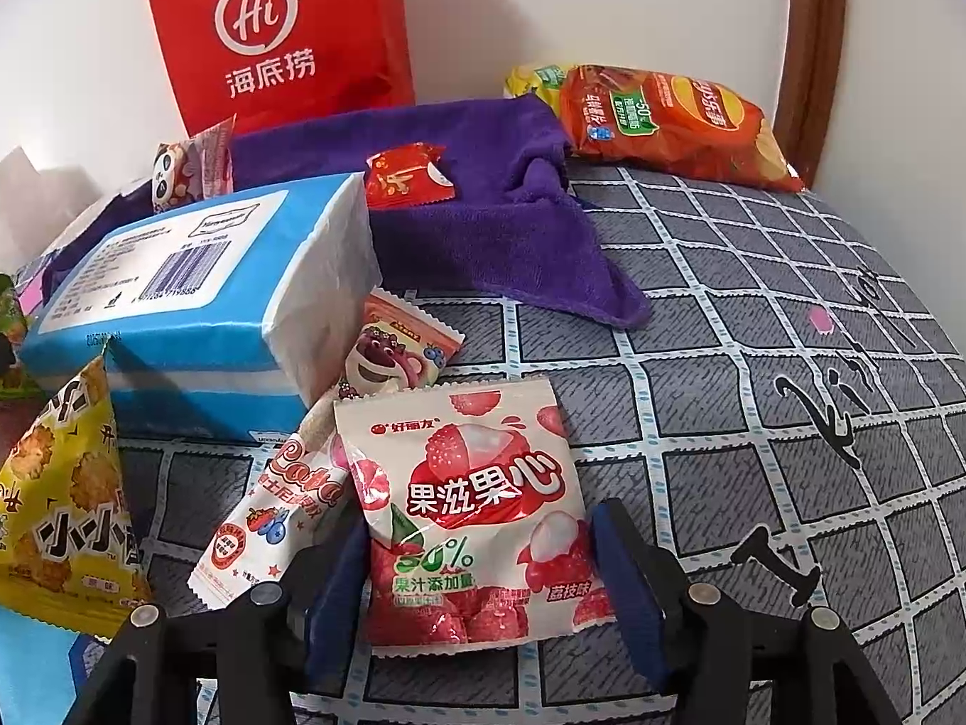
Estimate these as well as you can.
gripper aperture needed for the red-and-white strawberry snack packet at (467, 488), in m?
0.054
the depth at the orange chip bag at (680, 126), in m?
0.248
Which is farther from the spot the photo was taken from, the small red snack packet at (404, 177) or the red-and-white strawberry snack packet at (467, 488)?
small red snack packet
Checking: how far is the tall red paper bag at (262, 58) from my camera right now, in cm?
26.4
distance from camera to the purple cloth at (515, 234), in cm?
16.5
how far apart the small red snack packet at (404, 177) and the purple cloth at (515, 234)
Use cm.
11.3
